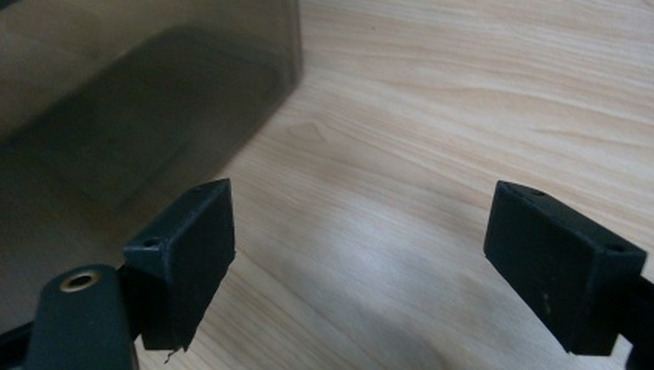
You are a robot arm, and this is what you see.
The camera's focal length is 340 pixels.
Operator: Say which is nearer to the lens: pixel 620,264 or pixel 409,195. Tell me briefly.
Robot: Measured from the camera, the closer of pixel 620,264 and pixel 409,195 is pixel 620,264.
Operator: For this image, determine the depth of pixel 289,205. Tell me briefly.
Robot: From the lens, pixel 289,205 is about 14.2 cm away.
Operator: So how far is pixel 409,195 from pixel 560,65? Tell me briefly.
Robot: A straight line from pixel 409,195 to pixel 560,65 would be 11.5 cm long.
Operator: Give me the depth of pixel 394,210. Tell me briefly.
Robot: Pixel 394,210 lies at roughly 13.7 cm from the camera.
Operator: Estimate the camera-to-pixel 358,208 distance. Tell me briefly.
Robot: The distance from the camera to pixel 358,208 is 13.9 cm.
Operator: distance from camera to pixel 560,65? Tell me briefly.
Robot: The estimated depth of pixel 560,65 from the camera is 17.3 cm.
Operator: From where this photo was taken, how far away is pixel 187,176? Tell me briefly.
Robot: From where the picture was taken, pixel 187,176 is about 15.5 cm away.
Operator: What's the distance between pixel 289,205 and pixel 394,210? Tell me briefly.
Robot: Straight-line distance, pixel 289,205 to pixel 394,210: 4.4 cm.
